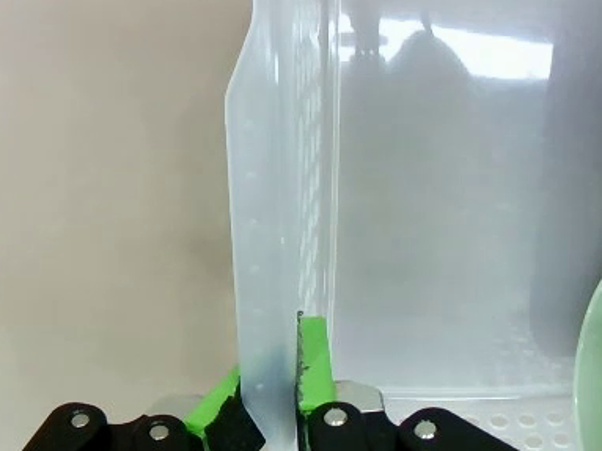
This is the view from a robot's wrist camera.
[INFO] depth reading for the surface at 425,258 (mm): 201
[INFO] Distance (the surface at 425,258, the surface at 123,300) (mm): 123
[INFO] the surface at 123,300-the surface at 481,434 closer to camera: surface at 481,434
[INFO] camera-to-surface at 547,76 distance (mm): 175
[INFO] 3D dist the surface at 129,302 to the surface at 481,434 (mm): 167
[INFO] depth of the surface at 395,201 (mm): 195
